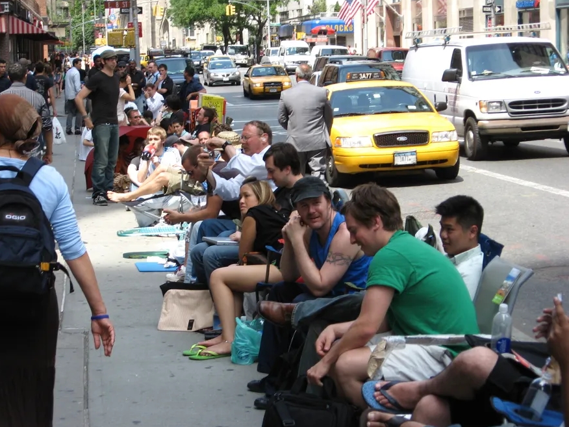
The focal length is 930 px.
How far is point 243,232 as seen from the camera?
21.3 feet

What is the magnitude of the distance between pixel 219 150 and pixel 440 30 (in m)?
14.9

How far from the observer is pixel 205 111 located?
42.2 ft

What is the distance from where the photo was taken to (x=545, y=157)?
1682 cm

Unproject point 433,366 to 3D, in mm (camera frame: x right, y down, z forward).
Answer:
(672, 691, 4195)

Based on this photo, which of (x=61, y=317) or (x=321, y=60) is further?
(x=321, y=60)

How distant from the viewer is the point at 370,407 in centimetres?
416

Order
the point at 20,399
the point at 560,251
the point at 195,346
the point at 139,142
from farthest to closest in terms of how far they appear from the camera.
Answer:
the point at 139,142 > the point at 560,251 > the point at 195,346 > the point at 20,399

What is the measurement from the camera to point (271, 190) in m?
6.95

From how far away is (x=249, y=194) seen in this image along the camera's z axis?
681 centimetres

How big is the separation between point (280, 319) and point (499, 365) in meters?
1.96

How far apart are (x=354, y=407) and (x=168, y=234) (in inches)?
257

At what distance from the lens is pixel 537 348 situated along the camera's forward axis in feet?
13.8

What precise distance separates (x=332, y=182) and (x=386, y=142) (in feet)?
4.01

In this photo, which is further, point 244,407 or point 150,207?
point 150,207

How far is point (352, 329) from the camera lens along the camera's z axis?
14.6 feet

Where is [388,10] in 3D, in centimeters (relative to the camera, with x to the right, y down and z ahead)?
(787, -1545, 7080)

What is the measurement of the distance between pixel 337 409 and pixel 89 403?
5.90ft

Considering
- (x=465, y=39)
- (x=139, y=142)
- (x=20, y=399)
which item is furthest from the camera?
(x=465, y=39)

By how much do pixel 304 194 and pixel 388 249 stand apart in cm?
102

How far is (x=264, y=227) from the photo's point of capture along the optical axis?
21.3 ft

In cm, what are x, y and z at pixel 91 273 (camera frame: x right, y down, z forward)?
(-78, 24, 374)

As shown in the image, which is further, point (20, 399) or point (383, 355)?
point (383, 355)
